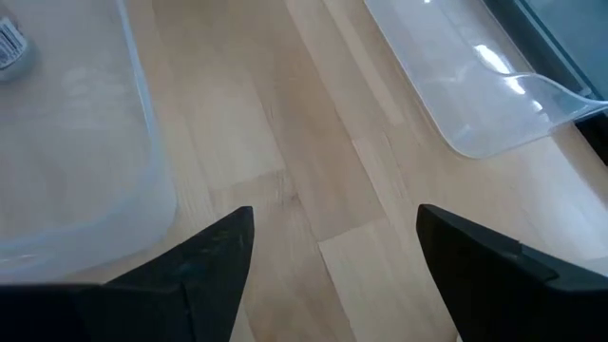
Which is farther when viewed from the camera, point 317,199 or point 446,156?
point 446,156

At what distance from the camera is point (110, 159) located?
0.167m

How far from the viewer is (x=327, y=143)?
198 millimetres

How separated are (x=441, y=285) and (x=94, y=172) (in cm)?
17.2

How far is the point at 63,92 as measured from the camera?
0.176 m

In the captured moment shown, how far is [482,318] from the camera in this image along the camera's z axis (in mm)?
73

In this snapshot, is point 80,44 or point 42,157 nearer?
point 42,157

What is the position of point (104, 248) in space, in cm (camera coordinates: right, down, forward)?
(-9.7, 3.8, 14.8)

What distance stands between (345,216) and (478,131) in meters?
0.126

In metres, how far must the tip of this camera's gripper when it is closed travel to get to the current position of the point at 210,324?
0.053

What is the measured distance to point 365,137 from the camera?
206 mm

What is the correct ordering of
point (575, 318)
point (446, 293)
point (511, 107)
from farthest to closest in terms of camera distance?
point (511, 107), point (446, 293), point (575, 318)

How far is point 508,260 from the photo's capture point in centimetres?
6.6

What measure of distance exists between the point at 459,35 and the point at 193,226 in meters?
0.262

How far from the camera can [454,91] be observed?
0.775ft

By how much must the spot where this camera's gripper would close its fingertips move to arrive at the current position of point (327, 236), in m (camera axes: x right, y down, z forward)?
(0.003, 0.019, 0.066)

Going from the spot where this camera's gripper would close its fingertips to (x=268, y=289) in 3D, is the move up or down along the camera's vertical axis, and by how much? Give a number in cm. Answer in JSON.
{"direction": "down", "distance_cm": 4.3}

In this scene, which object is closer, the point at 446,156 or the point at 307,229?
the point at 307,229

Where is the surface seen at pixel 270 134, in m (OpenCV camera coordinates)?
(-0.021, -0.023, 0.193)

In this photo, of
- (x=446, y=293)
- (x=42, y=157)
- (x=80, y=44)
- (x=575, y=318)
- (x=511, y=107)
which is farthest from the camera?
(x=511, y=107)

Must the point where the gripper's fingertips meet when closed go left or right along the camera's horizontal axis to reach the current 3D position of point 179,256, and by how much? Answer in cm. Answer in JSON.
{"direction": "left", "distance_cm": 3.8}

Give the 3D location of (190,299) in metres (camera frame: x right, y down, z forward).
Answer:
(-0.023, 0.026, 0.061)

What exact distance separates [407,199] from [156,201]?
14.7 cm

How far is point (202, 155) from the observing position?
17.9 centimetres

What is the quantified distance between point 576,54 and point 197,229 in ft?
1.032

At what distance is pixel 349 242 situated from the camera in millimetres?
175

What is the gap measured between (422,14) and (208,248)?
0.276 m
